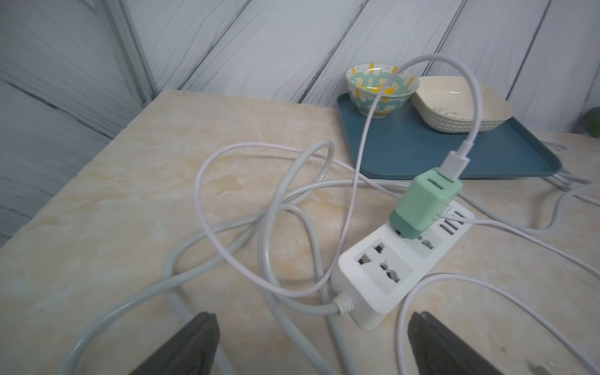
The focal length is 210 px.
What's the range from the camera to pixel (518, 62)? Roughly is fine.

Approx. 394mm

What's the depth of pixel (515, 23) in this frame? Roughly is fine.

Approx. 357mm

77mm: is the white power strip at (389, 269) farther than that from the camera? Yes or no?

Yes

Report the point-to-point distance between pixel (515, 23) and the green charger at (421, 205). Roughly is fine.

Approx. 443mm

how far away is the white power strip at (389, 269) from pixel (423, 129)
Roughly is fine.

Approx. 274mm

